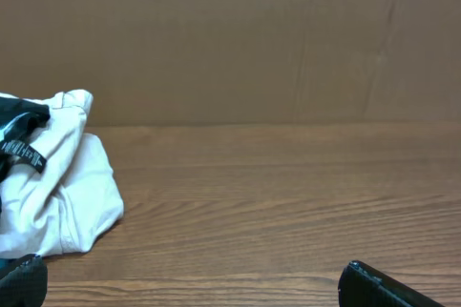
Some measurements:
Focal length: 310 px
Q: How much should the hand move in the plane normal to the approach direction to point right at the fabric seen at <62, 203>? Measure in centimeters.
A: Left 14.6cm; down 11.7cm
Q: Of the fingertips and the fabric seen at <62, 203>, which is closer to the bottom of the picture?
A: The fingertips
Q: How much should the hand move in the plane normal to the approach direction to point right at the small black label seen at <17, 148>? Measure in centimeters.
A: Left 18.2cm; down 5.3cm
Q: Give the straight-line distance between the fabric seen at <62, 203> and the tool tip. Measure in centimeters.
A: 28.3cm
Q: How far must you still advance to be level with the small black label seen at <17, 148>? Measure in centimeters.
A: 21.8cm
